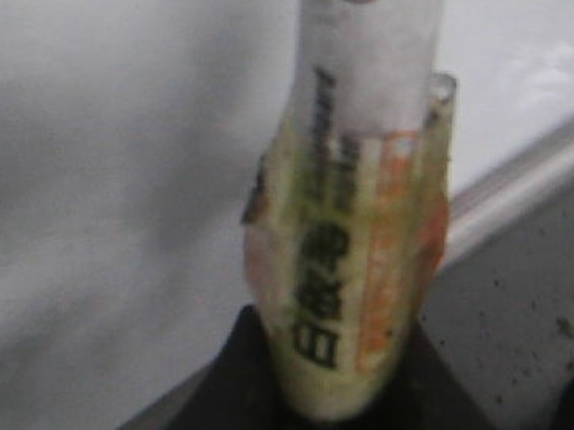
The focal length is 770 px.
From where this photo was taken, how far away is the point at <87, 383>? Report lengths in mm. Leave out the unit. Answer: 188
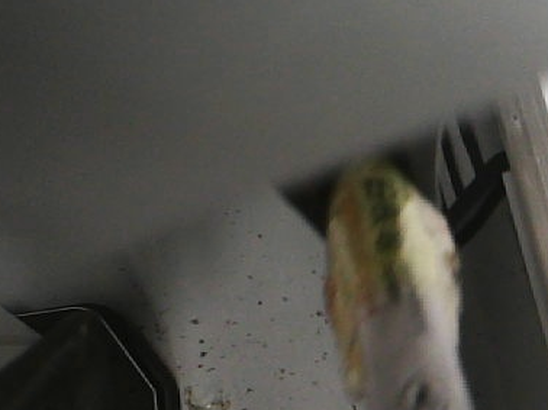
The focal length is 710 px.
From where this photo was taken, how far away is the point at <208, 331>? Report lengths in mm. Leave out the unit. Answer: 1072
